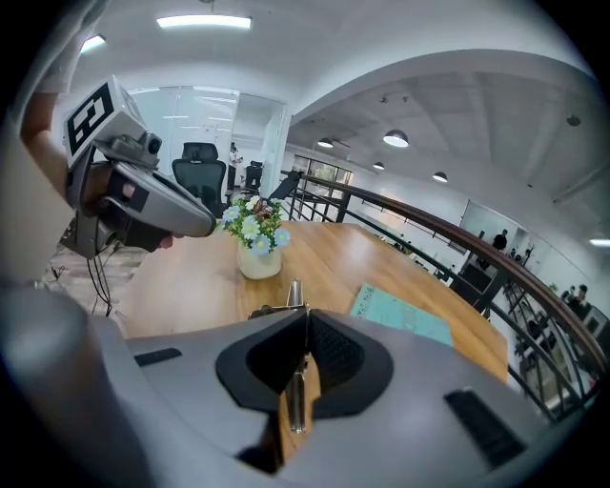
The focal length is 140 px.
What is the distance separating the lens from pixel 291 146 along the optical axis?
15.569 feet

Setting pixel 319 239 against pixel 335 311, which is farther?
pixel 319 239

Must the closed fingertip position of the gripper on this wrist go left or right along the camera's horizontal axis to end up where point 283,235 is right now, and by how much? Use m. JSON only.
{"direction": "left", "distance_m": 0.042}

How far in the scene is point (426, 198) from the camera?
444.8 cm

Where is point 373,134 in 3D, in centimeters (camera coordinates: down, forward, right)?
(-401.0, 441.9, 245.3)

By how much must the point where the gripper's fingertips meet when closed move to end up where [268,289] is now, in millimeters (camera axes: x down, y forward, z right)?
(53, 194, -81)

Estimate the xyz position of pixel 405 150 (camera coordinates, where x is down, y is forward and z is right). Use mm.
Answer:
(-3708, 4607, 3970)

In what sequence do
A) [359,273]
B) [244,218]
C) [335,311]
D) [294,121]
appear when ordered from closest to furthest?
[244,218] < [335,311] < [359,273] < [294,121]

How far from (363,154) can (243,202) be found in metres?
6.585

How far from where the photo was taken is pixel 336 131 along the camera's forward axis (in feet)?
15.033

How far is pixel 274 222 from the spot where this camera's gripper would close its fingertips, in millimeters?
230

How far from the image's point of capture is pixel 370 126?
3.918 meters

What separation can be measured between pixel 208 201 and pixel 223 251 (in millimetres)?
1253

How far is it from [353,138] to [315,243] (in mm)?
6132

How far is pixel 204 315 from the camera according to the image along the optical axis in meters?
0.203

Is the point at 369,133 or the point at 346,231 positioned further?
the point at 369,133

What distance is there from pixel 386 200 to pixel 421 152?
590.2cm

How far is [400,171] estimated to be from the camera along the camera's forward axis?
5.169 meters

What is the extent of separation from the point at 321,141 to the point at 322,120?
35.54 inches

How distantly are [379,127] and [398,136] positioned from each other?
268.0 centimetres

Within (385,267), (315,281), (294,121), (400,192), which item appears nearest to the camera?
(315,281)

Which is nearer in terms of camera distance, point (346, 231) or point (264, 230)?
point (264, 230)

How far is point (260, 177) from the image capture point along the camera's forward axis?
3.745 meters

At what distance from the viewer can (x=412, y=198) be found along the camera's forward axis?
195.54 inches

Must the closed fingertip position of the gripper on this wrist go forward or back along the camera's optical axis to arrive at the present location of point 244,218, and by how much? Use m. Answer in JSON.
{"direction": "forward", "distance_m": 0.143}

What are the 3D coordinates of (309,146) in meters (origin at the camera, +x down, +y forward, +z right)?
(-3.584, 4.856, 0.043)

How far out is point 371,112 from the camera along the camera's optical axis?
3.151 meters
